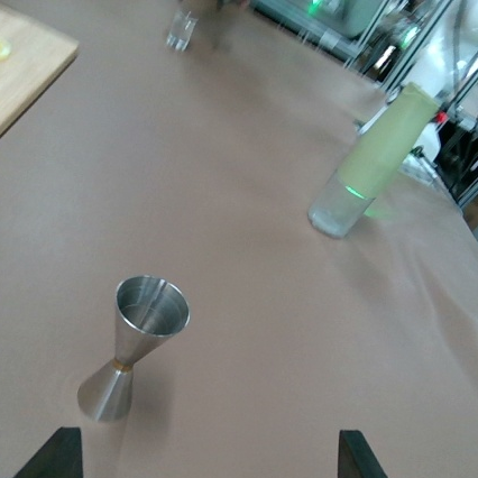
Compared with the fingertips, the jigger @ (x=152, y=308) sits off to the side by 48 mm to the left.
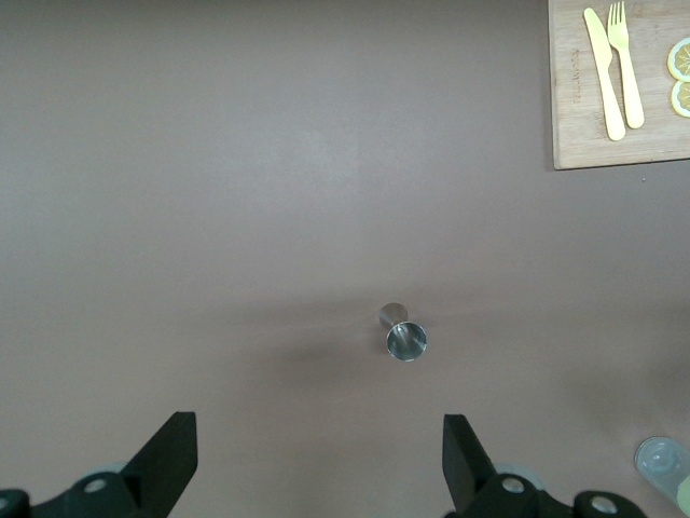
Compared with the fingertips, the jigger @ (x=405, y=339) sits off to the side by 77 mm to the right.
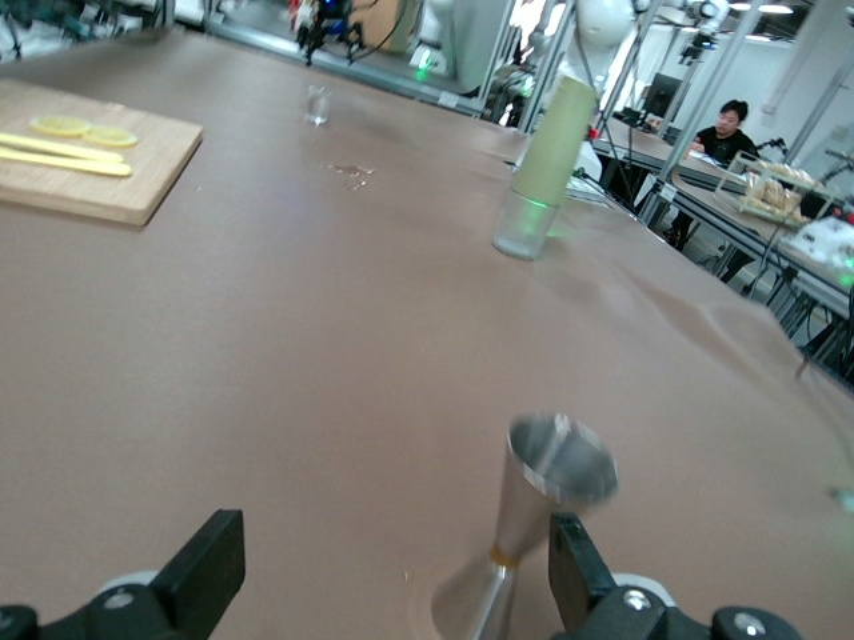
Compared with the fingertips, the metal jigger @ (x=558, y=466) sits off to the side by 63 mm to the right.
